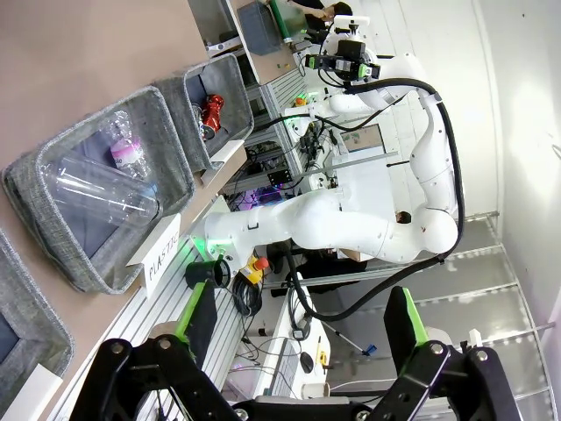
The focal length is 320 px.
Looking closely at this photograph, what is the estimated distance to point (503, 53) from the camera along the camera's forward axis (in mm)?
2550

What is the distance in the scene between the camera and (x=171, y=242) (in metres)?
0.54

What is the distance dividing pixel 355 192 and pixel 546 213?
2.24 metres

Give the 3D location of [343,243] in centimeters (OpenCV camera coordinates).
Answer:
(16.1, 7.2, 80.4)

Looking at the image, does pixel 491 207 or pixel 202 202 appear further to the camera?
pixel 491 207

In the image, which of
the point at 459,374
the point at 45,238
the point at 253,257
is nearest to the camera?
the point at 459,374

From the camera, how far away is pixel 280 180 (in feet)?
7.61

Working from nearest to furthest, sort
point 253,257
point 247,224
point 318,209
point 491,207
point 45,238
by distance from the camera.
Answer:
point 45,238
point 318,209
point 247,224
point 253,257
point 491,207

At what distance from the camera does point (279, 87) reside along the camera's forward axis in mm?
1974

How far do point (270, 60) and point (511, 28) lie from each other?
2.61 m

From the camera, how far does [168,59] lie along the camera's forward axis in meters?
0.69

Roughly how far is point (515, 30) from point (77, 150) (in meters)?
3.65

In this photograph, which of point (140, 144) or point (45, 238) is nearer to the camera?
point (45, 238)

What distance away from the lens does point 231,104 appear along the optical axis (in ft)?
2.79

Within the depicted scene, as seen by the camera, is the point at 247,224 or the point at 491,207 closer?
the point at 247,224

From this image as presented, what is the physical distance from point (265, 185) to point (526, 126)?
279.5 centimetres

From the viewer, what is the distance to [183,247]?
87.4 cm

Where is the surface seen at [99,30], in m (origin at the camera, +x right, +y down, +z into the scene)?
(-0.356, -0.364, 0.479)

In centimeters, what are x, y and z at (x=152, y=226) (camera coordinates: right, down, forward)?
(-22.8, 2.1, 54.0)

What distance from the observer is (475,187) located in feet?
11.76

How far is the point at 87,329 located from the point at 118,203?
0.722ft

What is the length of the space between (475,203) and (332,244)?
3.80 meters

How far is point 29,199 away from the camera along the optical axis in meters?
0.30
